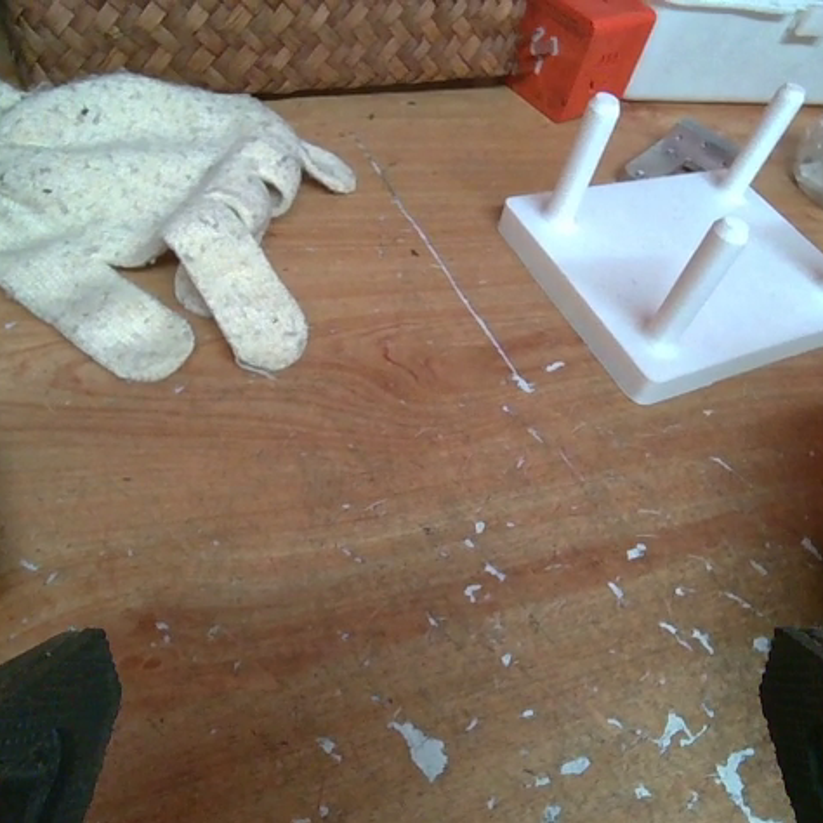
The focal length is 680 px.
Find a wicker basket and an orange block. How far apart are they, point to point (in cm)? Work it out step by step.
Wicker basket: pixel (219, 44), depth ≈ 31.3 cm
Orange block: pixel (582, 47), depth ≈ 37.1 cm
Difference in the image plane ≈ 18.5 cm
Depth difference = 37.1 − 31.3 = 5.8 cm
Total distance = √(difference in the image plane² + depth difference²) = √(18.5² + 5.8²) = 19.4 cm
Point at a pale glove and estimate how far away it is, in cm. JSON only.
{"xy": [58, 186], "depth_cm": 25.3}
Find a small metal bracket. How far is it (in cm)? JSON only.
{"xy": [690, 148], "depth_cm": 39.9}
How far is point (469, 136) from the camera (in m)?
0.377
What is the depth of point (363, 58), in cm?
34.9
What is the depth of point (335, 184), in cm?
31.2
